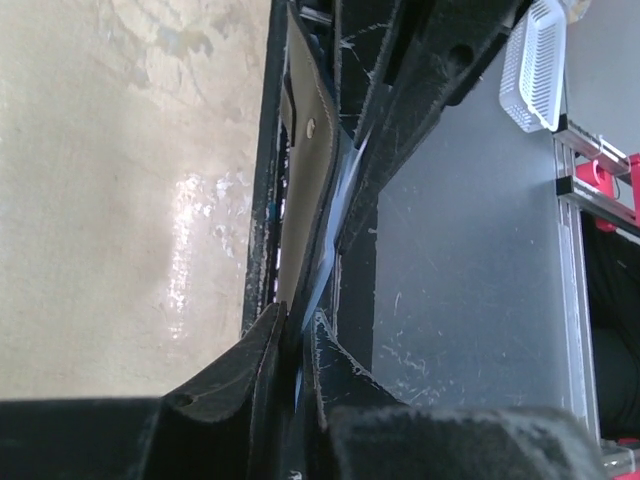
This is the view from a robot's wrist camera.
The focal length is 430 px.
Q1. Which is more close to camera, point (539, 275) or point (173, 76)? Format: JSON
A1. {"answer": "point (173, 76)"}

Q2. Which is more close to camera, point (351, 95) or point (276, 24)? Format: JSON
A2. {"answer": "point (351, 95)"}

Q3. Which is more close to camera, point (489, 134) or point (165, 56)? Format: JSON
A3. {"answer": "point (165, 56)"}

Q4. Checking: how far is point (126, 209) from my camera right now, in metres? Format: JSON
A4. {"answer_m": 0.305}

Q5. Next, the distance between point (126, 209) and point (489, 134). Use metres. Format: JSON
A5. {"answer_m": 0.502}

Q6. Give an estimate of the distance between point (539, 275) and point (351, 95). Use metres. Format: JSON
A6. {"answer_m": 0.587}

